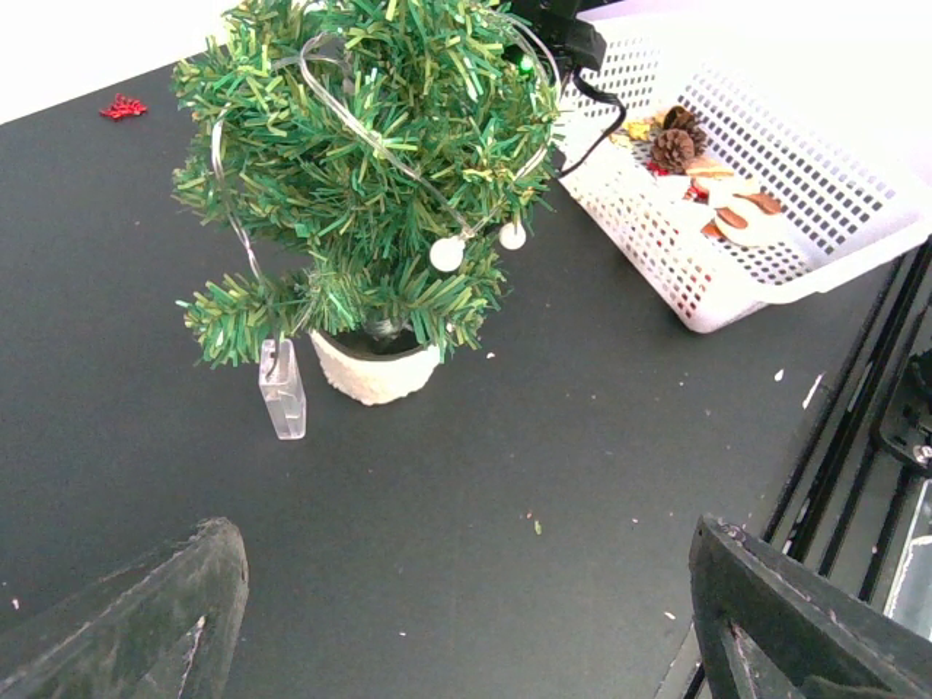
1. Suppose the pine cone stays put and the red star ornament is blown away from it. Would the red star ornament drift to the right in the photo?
No
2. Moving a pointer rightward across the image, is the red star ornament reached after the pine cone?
No
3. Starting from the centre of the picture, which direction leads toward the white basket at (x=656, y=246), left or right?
Right
